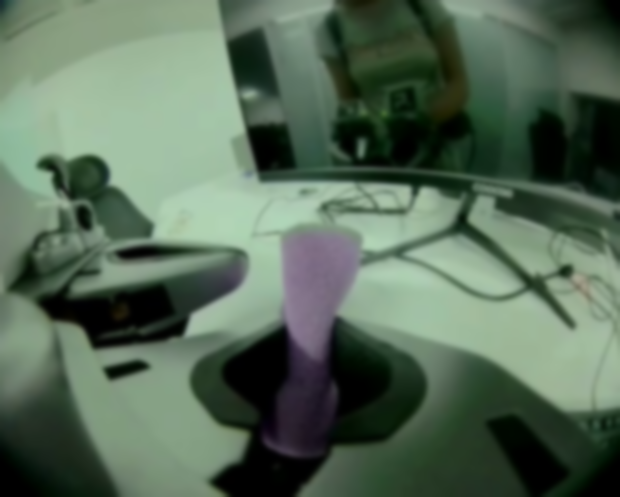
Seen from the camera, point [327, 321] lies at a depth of 9.0 centimetres.
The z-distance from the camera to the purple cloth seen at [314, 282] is 9.7 centimetres.
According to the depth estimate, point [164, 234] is 43.8 centimetres from the camera.
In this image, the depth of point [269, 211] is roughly 42.4 centimetres.
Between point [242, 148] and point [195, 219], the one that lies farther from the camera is point [242, 148].
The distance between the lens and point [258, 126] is 19.7 centimetres.
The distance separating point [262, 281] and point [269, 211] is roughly 24.7 centimetres.
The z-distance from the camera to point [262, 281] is 22.7 centimetres.
